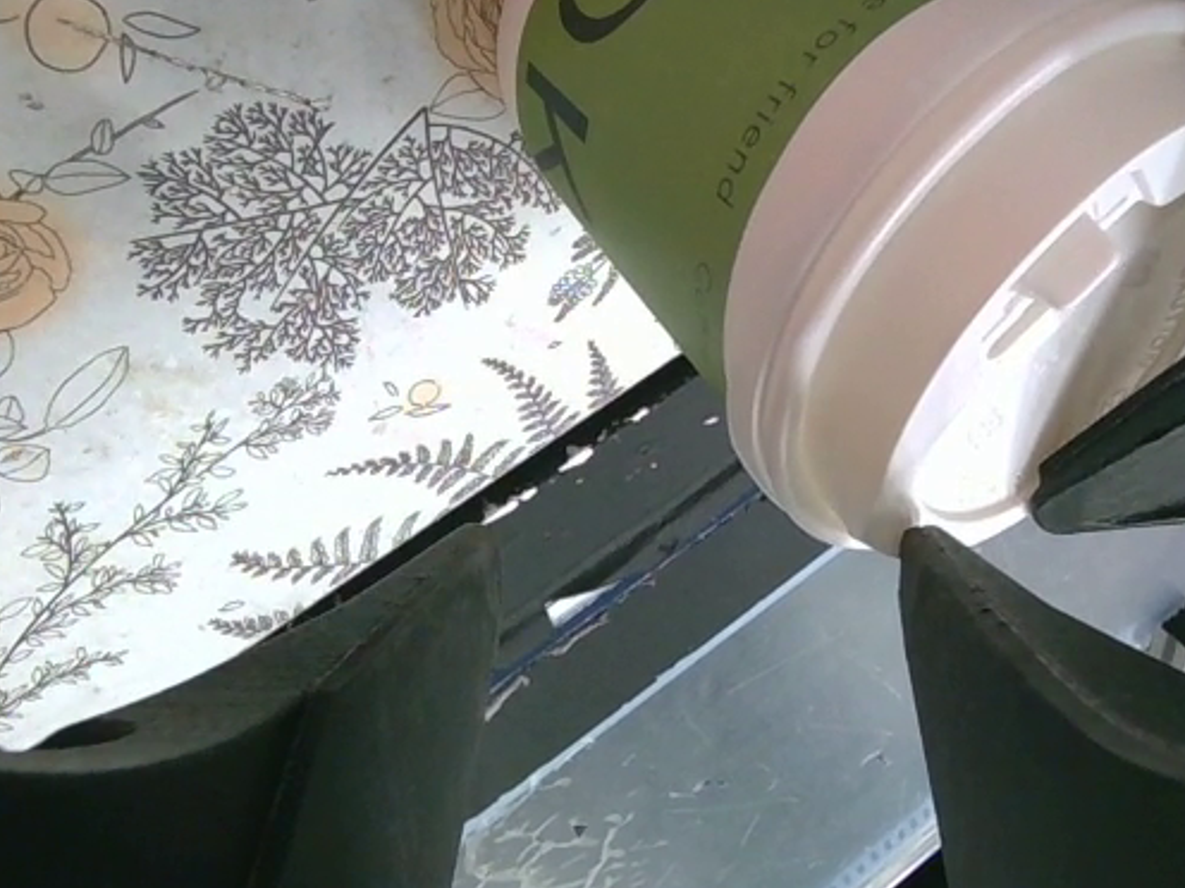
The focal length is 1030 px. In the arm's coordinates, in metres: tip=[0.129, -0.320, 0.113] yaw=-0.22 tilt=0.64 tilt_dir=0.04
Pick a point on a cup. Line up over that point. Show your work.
Cup: pixel (753, 84)
Going straight down, the gripper lands at: (421, 228)
Gap right in the image: about 0.021 m
Gap up in the image: about 0.056 m
Image right, in the arm's axes = (cos(yaw), sin(yaw)) = (cos(-0.22), sin(-0.22)) = (0.976, -0.218)
Image up, in the arm's axes = (-sin(yaw), cos(yaw)) = (0.218, 0.976)
Move = gap right * image right + gap up * image up = 0.021 * (0.976, -0.218) + 0.056 * (0.218, 0.976) = (0.033, 0.050) m
Target = tip + move = (0.129, -0.320) + (0.033, 0.050) = (0.162, -0.270) m
Distance to move = sqrt(0.033^2 + 0.050^2) = 0.060 m
Already lined up (within 0.02 m)? 0.060 >= 0.02, so no
